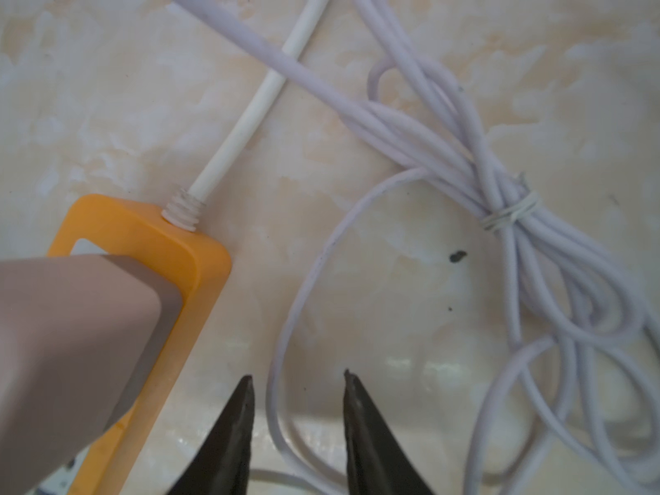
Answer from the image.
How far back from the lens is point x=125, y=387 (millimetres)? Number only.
70
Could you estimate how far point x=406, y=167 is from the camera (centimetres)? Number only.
11.3
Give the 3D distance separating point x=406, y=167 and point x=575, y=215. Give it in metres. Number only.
0.068
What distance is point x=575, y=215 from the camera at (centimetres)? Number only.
11.9
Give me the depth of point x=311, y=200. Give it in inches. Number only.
4.5
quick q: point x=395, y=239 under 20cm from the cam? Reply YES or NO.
YES.
